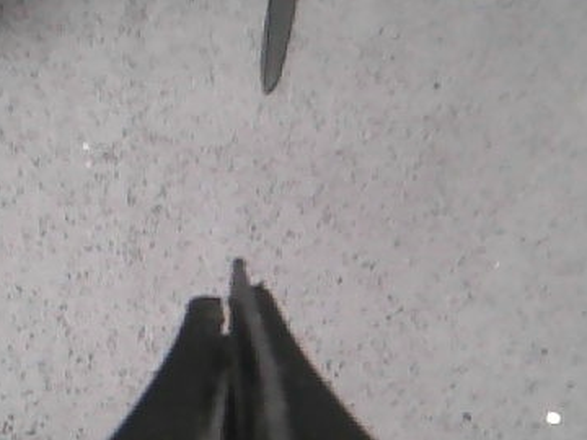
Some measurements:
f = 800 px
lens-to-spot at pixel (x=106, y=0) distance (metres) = 0.40
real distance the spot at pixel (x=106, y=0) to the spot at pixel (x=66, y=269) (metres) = 0.16
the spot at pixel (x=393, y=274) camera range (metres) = 0.34
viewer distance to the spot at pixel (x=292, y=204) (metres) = 0.35
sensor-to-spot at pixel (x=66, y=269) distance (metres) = 0.31
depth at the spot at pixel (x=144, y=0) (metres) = 0.41
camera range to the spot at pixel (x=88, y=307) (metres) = 0.30
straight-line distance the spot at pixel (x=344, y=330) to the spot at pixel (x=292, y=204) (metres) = 0.06
